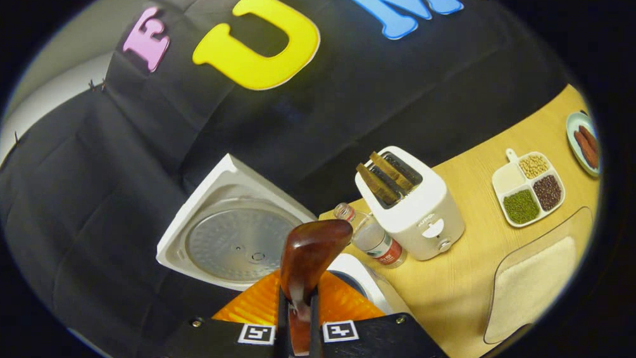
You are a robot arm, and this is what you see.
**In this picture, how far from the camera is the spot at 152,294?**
41.2 centimeters.

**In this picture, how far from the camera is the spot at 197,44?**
37.4 centimeters.

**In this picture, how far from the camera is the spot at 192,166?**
62.0 centimeters.

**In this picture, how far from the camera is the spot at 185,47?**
37.7 centimeters.

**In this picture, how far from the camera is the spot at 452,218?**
27.0 centimeters.

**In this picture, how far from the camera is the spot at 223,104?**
49.3 centimeters.

